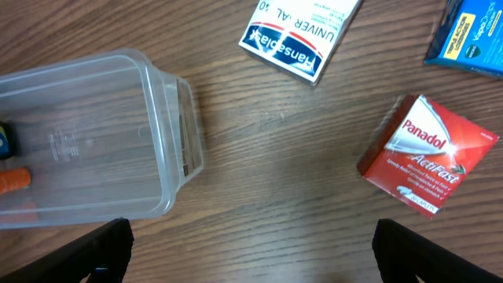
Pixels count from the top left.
> Can you tell me if the orange cylindrical tube is right or left of the red box near x=430, y=148 in this shot?
left
> Which side of the image would the blue box near x=467, y=44 move toward on its way to the orange cylindrical tube, the left or the right?
left
> With respect to the blue box near x=467, y=44, does the red box near x=430, y=148 appear down or up in the frame?
down
> Moving the orange cylindrical tube so it sits at the blue box near x=467, y=44: farther from the camera, or closer to the camera?
closer
> Given the orange cylindrical tube, is the blue box near x=467, y=44 down or up from it in the picture?
up
> does moving the red box near x=430, y=148 to the orange cylindrical tube mean bringing it closer to the camera or farther from the camera?
farther
